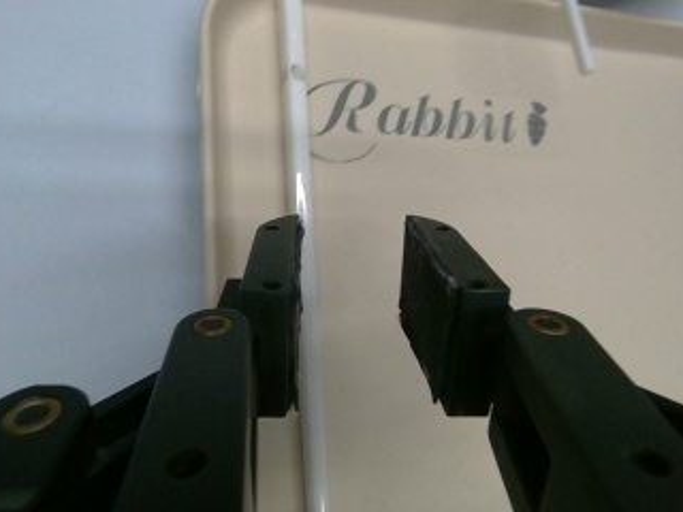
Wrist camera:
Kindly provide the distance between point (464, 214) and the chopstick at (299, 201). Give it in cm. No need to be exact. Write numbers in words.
Six centimetres
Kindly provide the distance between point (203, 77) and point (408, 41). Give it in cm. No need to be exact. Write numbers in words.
Eight centimetres
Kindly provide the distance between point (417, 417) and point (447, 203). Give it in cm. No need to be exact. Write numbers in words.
Seven centimetres
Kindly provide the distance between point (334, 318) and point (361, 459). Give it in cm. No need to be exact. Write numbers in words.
Four centimetres
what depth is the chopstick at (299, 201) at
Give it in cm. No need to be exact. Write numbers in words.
Fourteen centimetres
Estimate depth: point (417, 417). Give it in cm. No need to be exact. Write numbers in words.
Thirteen centimetres
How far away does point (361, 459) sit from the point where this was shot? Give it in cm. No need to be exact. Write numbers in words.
Twelve centimetres
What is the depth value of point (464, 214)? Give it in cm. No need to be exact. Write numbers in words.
Fifteen centimetres
